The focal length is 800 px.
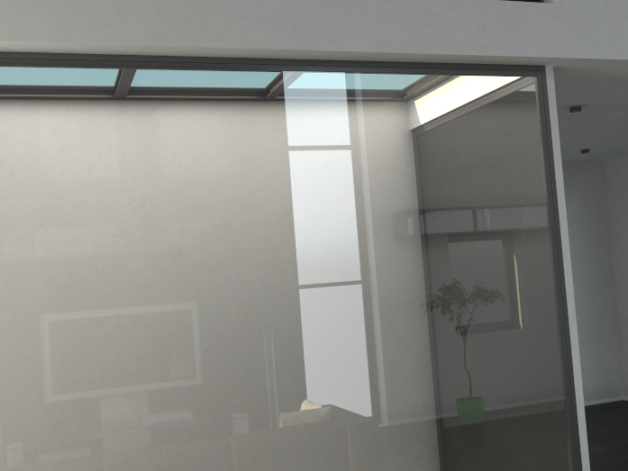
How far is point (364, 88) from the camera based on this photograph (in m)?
4.08

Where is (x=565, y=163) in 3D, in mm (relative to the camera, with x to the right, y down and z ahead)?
(2825, -810, 8870)

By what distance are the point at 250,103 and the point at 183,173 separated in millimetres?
482

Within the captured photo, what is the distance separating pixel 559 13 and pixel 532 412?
2.17 meters

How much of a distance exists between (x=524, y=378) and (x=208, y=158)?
203 cm

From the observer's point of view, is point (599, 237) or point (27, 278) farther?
point (599, 237)

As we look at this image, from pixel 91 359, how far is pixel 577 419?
2.57 m

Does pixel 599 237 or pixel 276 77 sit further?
pixel 599 237

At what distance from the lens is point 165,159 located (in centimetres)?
373

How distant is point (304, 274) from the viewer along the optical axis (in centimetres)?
390

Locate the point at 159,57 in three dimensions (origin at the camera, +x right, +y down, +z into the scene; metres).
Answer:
(-0.72, -0.83, 3.76)

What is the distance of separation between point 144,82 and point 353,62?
3.45 feet

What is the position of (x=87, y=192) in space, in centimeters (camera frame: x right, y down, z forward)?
(-101, -19, 362)

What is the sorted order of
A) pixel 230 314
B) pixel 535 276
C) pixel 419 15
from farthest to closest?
pixel 535 276, pixel 419 15, pixel 230 314

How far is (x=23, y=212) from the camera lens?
3527 mm

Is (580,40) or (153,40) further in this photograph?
(580,40)

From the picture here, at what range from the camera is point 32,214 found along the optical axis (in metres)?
3.54

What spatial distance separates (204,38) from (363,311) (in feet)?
4.95

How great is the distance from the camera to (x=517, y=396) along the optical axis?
13.8 ft

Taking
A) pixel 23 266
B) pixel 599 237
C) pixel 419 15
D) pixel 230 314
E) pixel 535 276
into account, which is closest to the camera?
pixel 23 266

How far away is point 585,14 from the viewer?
4357mm

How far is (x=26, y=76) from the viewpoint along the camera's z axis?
11.7 ft

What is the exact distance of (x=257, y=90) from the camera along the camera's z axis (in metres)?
3.90
